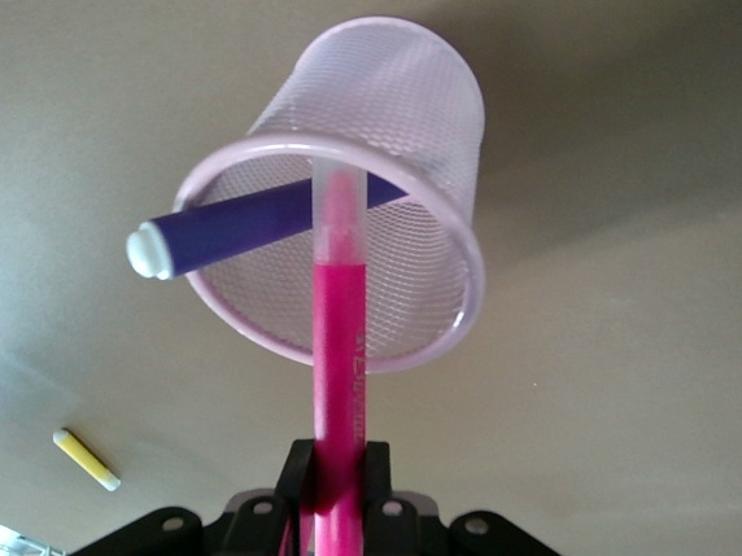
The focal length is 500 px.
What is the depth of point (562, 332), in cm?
27.9
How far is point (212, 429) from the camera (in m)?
0.465
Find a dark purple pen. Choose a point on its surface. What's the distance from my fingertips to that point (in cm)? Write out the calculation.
Where the fingertips would meet: at (343, 472), depth ≈ 16.4 cm
Dark purple pen: at (236, 223), depth ≈ 13.3 cm
Ahead = object depth - fingertip depth = 13.3 - 16.4 = -3.1 cm
Right of the fingertips ≈ -2.6 cm
Down from the fingertips ≈ -7.7 cm
Distance = sqrt(ahead^2 + right^2 + down^2) = sqrt((-3.1)^2 + (-2.6)^2 + (-7.7)^2) = 8.7 cm
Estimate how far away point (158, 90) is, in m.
0.223
